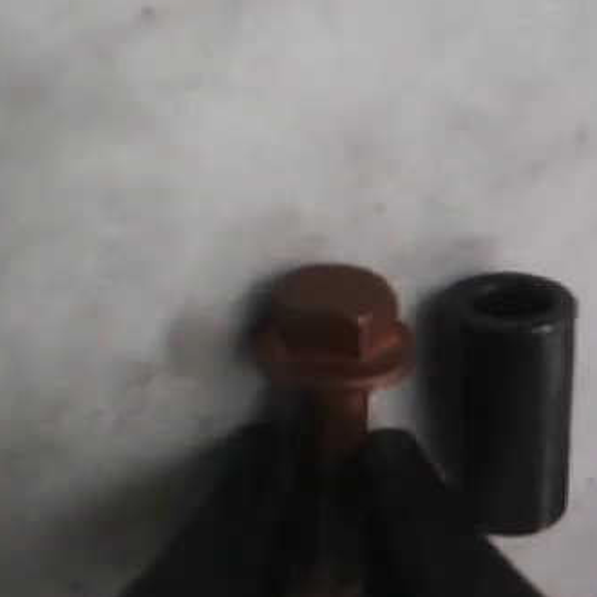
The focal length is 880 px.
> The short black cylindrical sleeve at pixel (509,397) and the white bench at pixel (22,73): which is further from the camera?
The short black cylindrical sleeve.
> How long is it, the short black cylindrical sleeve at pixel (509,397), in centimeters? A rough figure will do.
Roughly 3 centimeters.
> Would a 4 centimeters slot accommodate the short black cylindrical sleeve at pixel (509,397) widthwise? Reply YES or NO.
YES.
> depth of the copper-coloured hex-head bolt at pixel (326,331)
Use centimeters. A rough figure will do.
Roughly 10 centimeters.
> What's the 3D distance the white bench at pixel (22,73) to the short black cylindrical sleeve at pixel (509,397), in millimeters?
Roughly 66 millimeters.
